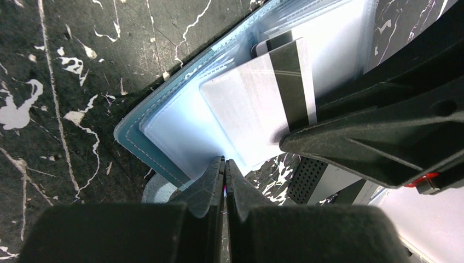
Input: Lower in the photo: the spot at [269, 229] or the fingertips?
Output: The spot at [269, 229]
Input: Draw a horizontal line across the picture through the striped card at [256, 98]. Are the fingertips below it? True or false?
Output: True
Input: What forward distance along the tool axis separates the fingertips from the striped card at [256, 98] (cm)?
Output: 1.1
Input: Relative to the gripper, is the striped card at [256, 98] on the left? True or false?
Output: False
